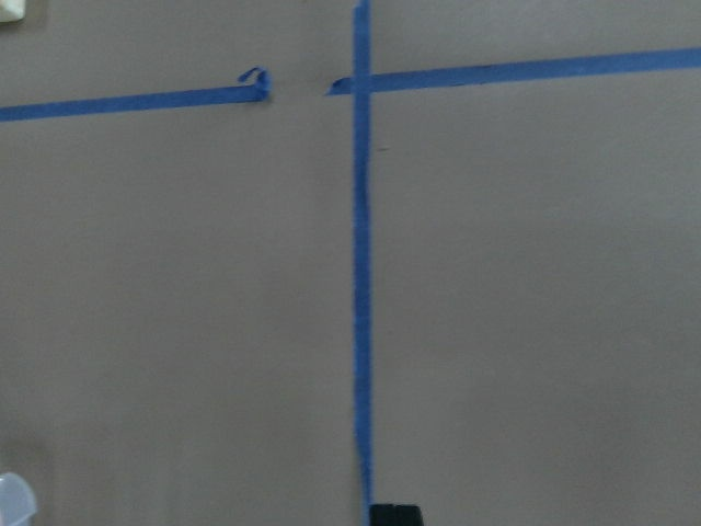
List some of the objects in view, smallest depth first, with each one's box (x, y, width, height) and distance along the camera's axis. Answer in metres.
- blue tape: [327, 48, 374, 47], 0.250 m
- blue tape: [354, 0, 20, 526], 0.275 m
- blue tape: [0, 68, 272, 54], 0.295 m
- white plastic object: [0, 473, 37, 53], 0.309 m

